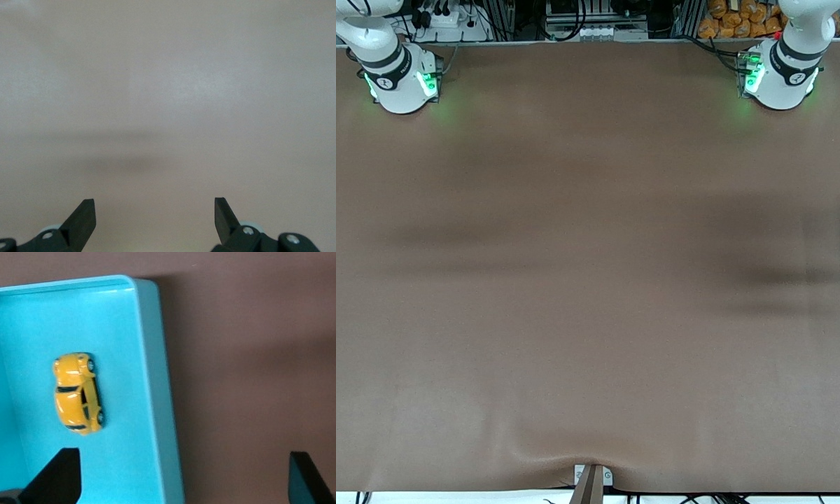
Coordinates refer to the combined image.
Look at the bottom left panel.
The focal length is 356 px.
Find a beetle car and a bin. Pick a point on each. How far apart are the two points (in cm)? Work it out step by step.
Beetle car: at (77, 393), depth ~ 42.1 cm
Bin: at (152, 388), depth ~ 33.8 cm
Difference across the image ~ 10.4 cm
Depth difference = 42.1 - 33.8 = 8.3 cm
Distance = sqrt(difference across the image**2 + depth difference**2) = sqrt(10.4**2 + 8.3**2) = 13.3 cm
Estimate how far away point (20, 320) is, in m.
0.442
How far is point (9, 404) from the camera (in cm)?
45.8
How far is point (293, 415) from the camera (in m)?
0.422
